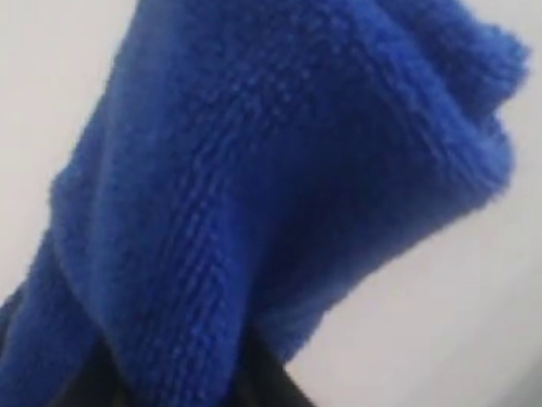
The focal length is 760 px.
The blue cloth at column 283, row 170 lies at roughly 4.0 in from the camera.
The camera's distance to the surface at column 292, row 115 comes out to 3.9 in.
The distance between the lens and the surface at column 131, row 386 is 3.8 in.
